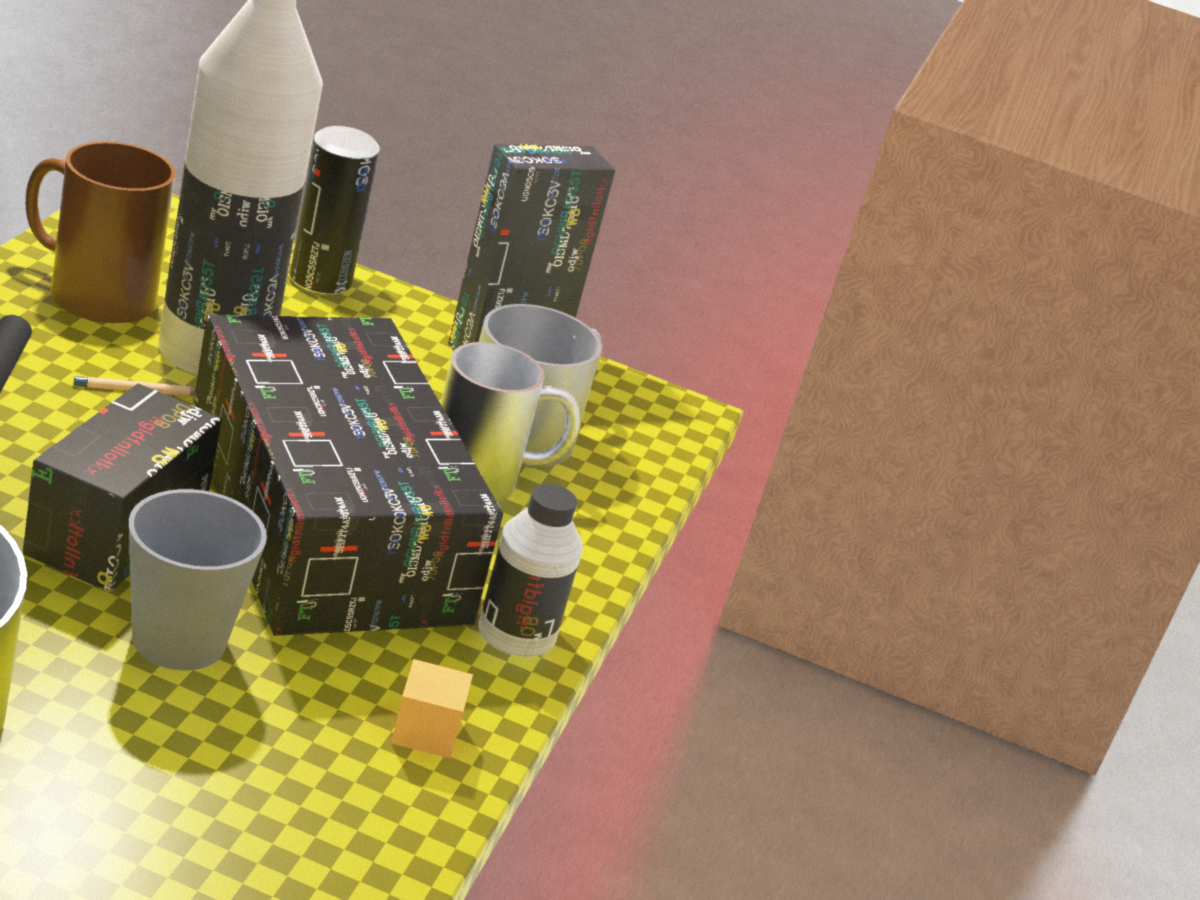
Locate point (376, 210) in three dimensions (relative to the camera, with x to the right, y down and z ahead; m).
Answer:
(-0.403, -0.432, 3.614)

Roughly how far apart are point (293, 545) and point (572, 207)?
45.1cm

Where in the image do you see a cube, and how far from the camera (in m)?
(431, 708), 1.201 m

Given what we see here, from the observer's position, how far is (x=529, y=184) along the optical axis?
1545 mm

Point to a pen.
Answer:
(127, 384)

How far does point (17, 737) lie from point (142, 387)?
29.0cm

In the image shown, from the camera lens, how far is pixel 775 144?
4.365 m

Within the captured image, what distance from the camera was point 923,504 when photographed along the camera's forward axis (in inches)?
102.03

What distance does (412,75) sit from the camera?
419.4 centimetres

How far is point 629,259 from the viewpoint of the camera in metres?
3.697

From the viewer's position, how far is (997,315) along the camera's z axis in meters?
2.448

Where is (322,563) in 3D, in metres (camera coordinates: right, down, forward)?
(-0.174, 0.071, 1.257)

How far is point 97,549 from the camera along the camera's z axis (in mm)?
1260

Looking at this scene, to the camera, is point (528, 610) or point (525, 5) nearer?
point (528, 610)

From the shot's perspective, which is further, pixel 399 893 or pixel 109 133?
pixel 109 133

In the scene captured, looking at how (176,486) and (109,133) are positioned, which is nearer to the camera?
(176,486)

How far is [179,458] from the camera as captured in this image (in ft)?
4.252

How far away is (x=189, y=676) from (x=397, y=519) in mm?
159

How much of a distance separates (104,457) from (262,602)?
137 mm
